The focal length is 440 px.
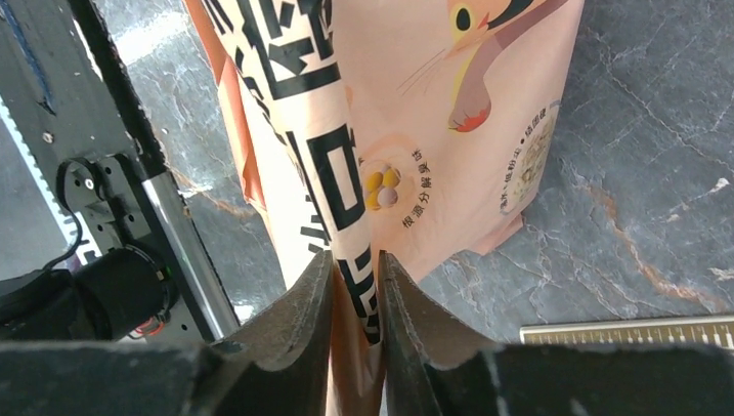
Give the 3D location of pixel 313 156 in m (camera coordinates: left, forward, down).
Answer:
(0.011, 0.093, -0.011)

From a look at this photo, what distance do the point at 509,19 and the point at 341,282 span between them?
0.104 m

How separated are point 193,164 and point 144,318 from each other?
13.2 centimetres

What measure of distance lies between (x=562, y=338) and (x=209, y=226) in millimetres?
255

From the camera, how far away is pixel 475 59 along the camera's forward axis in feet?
0.476

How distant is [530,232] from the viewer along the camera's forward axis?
25.1 centimetres

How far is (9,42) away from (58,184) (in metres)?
0.113

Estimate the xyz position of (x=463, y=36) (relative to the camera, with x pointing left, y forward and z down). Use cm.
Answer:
(-3.0, 13.8, -5.4)

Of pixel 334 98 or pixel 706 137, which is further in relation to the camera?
pixel 706 137

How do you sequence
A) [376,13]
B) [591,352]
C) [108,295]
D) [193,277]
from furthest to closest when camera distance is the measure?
[193,277] > [108,295] > [376,13] > [591,352]

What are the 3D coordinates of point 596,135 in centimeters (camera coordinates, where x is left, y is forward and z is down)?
(-11.6, 22.3, -3.6)

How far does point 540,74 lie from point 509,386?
0.516 feet

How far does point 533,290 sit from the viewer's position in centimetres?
26.2

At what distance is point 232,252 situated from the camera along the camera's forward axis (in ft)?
1.099

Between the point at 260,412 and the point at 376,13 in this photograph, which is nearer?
the point at 260,412

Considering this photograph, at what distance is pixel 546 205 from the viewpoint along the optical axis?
0.243 meters

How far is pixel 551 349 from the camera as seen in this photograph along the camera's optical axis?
34 mm

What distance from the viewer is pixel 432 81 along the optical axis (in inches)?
5.46

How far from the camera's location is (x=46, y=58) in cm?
33.0

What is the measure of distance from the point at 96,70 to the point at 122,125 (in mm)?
43

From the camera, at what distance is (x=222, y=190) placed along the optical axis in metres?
0.317

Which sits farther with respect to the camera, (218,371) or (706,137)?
(706,137)

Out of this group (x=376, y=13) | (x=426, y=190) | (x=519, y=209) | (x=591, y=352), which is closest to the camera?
(x=591, y=352)
